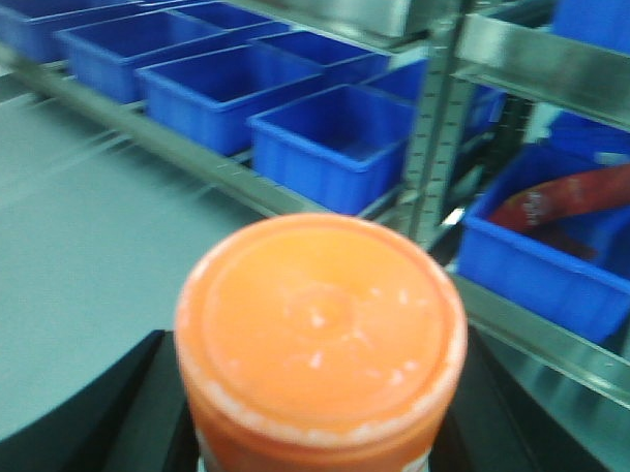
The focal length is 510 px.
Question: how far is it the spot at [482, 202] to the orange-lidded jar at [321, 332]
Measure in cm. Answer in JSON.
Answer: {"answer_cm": 110.5}

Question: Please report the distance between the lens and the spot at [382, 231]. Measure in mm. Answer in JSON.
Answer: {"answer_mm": 105}

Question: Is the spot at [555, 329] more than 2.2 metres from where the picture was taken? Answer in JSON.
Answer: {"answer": false}

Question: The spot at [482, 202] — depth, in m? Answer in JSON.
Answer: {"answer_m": 1.128}

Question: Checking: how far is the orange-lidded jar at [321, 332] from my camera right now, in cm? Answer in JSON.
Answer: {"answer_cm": 8.9}

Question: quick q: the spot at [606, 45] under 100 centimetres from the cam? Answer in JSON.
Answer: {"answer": true}

